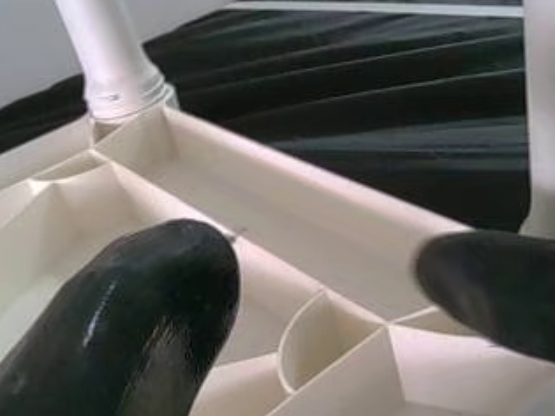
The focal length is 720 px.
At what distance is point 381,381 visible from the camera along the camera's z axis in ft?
0.687

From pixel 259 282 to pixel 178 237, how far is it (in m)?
0.178

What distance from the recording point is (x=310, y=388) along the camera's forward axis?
0.656 ft

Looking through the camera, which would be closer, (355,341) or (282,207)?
(355,341)

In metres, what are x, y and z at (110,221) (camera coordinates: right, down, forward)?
(-0.081, 0.007, 0.367)

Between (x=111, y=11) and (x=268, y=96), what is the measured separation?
5.32 inches

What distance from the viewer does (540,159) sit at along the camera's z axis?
0.177m

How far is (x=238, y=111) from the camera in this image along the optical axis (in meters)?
0.491

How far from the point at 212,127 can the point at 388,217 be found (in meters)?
0.139

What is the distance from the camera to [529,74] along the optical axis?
172 mm

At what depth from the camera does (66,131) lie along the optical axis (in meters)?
0.422

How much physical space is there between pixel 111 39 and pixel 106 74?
20 millimetres

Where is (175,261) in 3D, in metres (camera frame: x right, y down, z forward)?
(-0.012, 0.006, 0.087)

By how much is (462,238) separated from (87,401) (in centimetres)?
12.3

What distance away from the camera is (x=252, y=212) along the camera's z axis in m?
0.336

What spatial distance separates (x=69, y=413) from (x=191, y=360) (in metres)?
0.024

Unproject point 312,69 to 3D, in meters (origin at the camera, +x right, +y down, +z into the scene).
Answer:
(0.027, -0.099, 0.517)

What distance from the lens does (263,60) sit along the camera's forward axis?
1.852ft

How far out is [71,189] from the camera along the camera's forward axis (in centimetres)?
37.1
